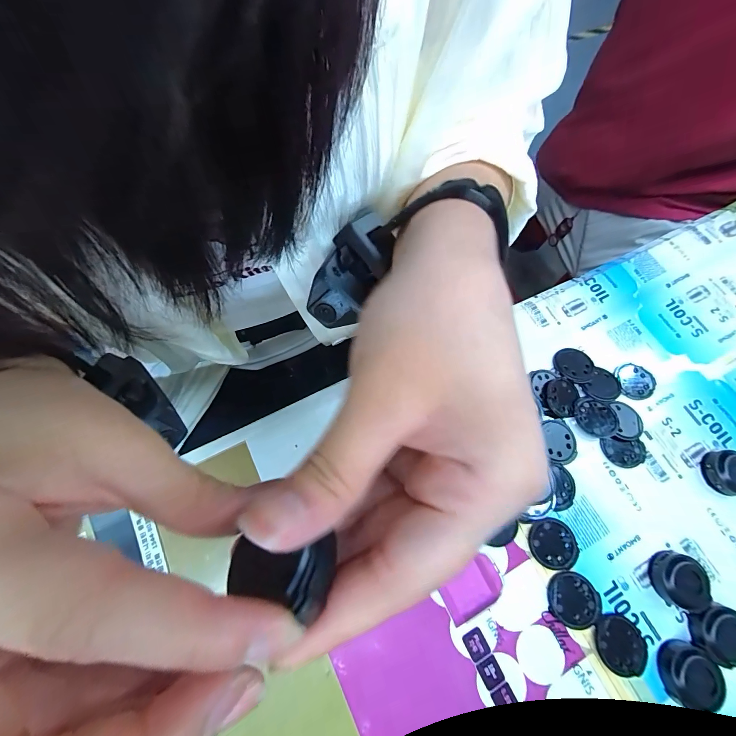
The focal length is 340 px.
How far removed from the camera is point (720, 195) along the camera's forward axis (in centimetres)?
50.7

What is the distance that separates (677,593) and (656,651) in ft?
0.12

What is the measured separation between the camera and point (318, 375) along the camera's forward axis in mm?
308

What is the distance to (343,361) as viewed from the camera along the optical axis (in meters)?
0.31

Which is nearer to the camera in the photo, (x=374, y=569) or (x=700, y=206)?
(x=374, y=569)

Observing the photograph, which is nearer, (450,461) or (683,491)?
(450,461)

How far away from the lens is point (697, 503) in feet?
0.77

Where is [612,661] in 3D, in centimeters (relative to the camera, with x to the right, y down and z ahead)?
(14.2, 17.1, 19.9)

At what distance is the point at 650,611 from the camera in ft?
0.69

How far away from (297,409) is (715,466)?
0.964 ft

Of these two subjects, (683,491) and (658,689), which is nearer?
(658,689)

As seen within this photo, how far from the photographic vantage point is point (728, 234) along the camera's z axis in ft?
1.07

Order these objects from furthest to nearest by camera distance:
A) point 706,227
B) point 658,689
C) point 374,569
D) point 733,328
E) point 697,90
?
point 697,90
point 706,227
point 733,328
point 658,689
point 374,569

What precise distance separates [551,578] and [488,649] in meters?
0.06

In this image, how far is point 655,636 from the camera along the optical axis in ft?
0.67

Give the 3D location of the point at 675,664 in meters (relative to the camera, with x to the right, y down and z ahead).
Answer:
(0.175, 0.169, 0.194)

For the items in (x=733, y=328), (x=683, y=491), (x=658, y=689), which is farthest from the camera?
(x=733, y=328)

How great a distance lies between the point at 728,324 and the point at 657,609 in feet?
0.79

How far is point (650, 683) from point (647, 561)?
64mm

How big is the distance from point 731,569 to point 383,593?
0.923ft

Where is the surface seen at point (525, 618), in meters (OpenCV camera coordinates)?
(0.095, 0.151, 0.205)

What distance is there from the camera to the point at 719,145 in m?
0.50

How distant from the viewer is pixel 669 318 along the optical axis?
29.1cm
